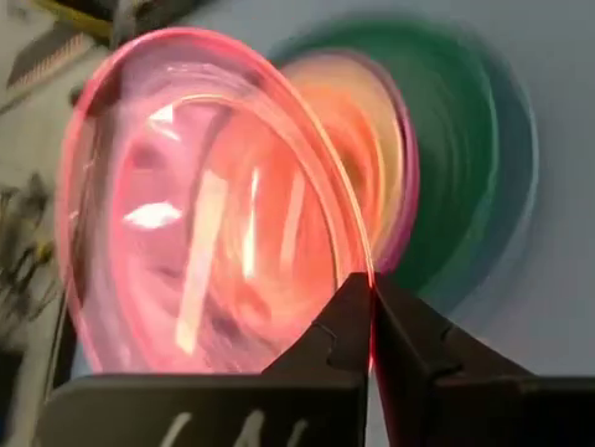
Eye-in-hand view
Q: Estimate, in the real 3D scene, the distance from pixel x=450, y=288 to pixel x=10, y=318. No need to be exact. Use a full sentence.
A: The vector from pixel x=450, y=288 to pixel x=10, y=318 has a length of 2.89 m.
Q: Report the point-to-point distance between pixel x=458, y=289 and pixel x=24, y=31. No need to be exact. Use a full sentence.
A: The straight-line distance between pixel x=458, y=289 and pixel x=24, y=31 is 5.04 m.
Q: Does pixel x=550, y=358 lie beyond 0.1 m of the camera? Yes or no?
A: yes
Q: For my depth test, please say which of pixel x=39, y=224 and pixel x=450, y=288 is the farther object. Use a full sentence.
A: Between pixel x=39, y=224 and pixel x=450, y=288, the more distant from the lens is pixel x=39, y=224.
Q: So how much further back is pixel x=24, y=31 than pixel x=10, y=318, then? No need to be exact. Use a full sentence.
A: Compared with pixel x=10, y=318, pixel x=24, y=31 is farther from the lens by 1.59 m.
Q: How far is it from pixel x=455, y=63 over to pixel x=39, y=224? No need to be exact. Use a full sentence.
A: Between pixel x=455, y=63 and pixel x=39, y=224, the distance is 3.05 m.
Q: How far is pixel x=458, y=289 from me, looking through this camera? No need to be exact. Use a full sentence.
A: The distance from the camera to pixel x=458, y=289 comes out to 0.21 m.
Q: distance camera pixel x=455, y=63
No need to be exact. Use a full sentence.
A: From the lens, pixel x=455, y=63 is about 0.24 m away.
